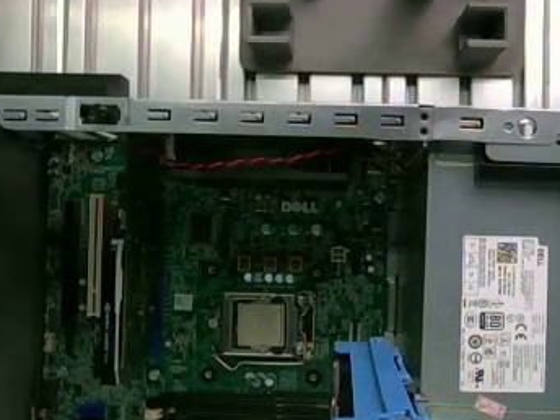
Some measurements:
**Question:** Estimate the real-world distance between the spot at column 456, row 158 and the spot at column 557, row 113. [centimetres]
**Answer:** 5.2

**Question:** How far does the camera sit from the spot at column 161, row 287 (centimetres)?
**Answer:** 45.8

**Question:** Say the depth of the spot at column 183, row 334. [centimetres]
**Answer:** 46.3

**Question:** how far is the spot at column 251, row 350 from the spot at column 248, row 415 in real life
[centimetres]
**Answer:** 4.5

**Question:** which one closer to camera, the spot at column 251, row 350 or the spot at column 557, row 113?
**Answer:** spot at column 557, row 113

